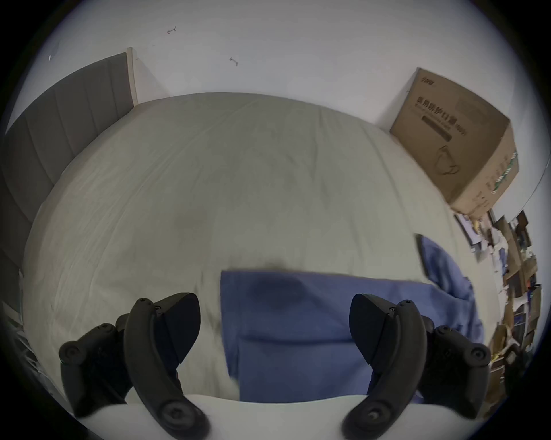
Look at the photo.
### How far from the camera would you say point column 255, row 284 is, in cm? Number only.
16.0

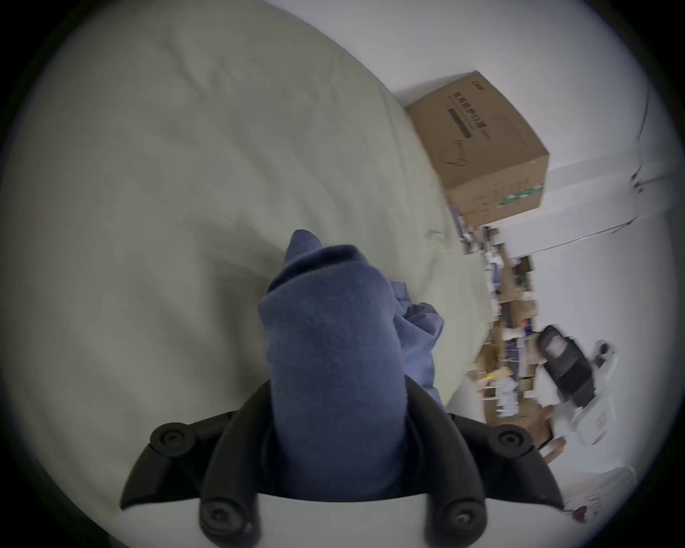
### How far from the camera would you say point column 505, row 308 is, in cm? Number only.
195.0

